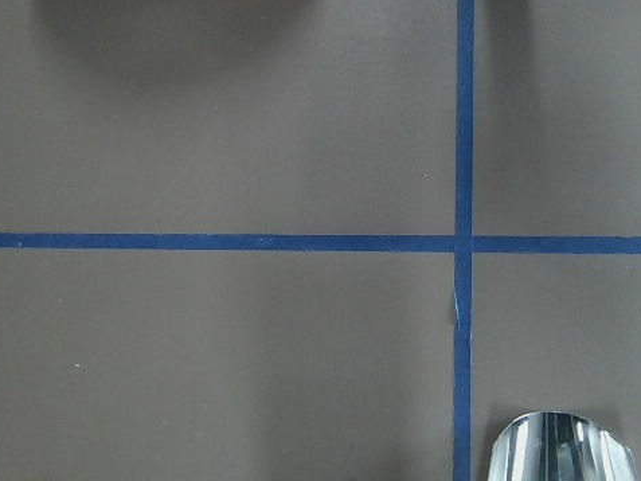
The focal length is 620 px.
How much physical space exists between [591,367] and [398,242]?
12.9 centimetres

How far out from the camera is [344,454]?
365mm

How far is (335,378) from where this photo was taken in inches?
14.54

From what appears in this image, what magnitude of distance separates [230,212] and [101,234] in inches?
3.43

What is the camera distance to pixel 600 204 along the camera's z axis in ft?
1.14

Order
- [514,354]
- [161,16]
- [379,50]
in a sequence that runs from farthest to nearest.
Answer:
[161,16] → [379,50] → [514,354]

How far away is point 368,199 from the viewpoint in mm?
373

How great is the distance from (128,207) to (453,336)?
0.720ft

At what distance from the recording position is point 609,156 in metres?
0.35

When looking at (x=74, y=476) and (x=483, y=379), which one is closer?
(x=483, y=379)

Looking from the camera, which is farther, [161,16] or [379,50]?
[161,16]

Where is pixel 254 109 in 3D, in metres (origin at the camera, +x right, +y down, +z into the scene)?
(-0.041, -0.083, 0.392)

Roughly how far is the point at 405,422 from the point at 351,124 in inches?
7.09

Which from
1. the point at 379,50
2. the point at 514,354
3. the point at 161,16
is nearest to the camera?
the point at 514,354

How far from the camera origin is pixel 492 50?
36.5 centimetres

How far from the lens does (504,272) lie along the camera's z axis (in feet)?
1.16

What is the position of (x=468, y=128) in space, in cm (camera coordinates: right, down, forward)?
(8.8, -6.7, 36.4)

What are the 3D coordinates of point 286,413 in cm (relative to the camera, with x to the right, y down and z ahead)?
(-2.0, 10.3, 37.4)

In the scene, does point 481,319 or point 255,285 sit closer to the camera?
point 481,319

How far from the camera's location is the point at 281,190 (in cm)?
38.5

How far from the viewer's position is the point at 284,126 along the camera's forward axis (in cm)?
38.7

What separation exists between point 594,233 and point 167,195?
10.22 inches

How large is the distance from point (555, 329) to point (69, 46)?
1.178ft
